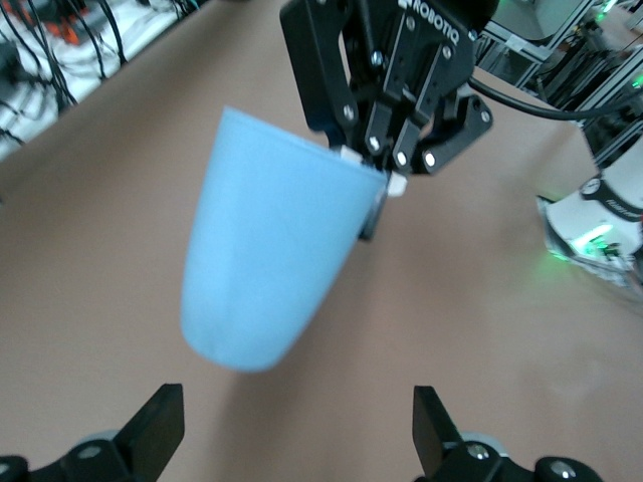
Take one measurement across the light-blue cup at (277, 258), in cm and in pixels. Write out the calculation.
True size ≈ 7.8 cm
Endpoints: (194, 223), (332, 282)
Size in the image = √((332 - 194)² + (282 - 223)²) = 150 px
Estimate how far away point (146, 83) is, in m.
0.686
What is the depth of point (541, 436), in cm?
55.1
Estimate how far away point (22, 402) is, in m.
0.369
